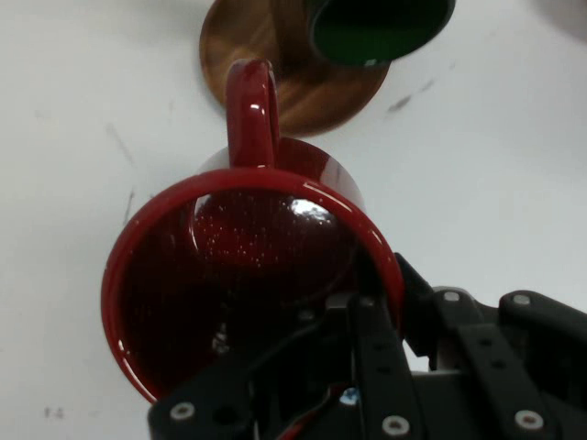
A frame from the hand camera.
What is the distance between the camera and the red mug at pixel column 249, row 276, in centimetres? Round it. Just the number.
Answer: 23
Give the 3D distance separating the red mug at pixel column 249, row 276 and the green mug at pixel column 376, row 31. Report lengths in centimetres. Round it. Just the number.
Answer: 19
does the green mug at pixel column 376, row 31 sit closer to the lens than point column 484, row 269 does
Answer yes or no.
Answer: Yes
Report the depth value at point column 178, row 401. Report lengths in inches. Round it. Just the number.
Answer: 4
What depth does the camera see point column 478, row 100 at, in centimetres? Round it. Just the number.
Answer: 42
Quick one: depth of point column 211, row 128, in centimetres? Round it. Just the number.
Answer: 42
